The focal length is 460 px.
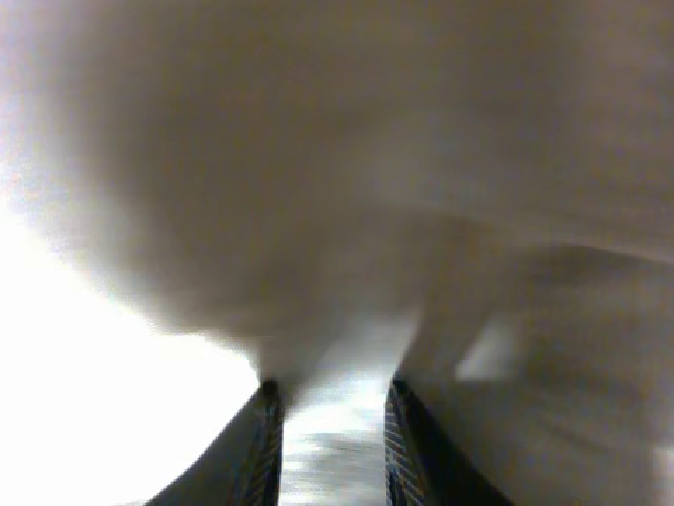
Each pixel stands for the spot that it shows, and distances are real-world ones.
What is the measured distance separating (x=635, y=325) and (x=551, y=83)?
49 millimetres

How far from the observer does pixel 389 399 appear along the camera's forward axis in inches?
3.68

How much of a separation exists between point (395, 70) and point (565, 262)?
44 mm

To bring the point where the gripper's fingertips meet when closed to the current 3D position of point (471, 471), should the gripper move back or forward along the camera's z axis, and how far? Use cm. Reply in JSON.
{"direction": "back", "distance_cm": 3.4}

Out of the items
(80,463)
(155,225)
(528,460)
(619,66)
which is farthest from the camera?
(80,463)

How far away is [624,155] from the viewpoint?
0.069 m

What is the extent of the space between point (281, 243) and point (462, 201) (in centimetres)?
3.3

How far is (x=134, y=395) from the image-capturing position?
0.110 metres

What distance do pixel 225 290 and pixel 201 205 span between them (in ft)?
0.060

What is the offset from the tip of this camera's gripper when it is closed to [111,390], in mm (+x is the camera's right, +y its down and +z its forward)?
(-54, -1, 15)

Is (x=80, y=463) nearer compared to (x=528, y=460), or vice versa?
(x=528, y=460)

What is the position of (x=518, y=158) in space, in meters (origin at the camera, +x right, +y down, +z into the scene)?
(0.028, -0.015, 0.071)

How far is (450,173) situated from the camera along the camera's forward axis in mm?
74

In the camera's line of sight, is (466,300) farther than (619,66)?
Yes

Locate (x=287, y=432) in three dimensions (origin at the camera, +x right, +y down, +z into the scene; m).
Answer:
(-0.012, 0.043, 0.110)

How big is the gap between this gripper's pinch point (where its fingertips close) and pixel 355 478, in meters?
0.032

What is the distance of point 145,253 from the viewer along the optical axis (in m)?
0.088

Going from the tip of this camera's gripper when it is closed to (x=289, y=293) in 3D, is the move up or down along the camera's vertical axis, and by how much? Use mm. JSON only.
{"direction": "up", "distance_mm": 27}

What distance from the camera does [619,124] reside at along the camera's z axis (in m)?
0.067

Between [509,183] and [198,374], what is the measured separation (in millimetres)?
77

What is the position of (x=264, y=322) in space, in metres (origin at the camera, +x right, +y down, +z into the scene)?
(-0.015, 0.014, 0.093)

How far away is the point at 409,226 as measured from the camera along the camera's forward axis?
0.079m

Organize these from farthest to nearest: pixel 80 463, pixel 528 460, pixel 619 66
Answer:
pixel 80 463
pixel 528 460
pixel 619 66

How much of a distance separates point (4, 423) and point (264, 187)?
0.105 meters

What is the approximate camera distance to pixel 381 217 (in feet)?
0.259

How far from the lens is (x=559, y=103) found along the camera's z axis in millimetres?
67

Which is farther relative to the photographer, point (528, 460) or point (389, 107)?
point (528, 460)
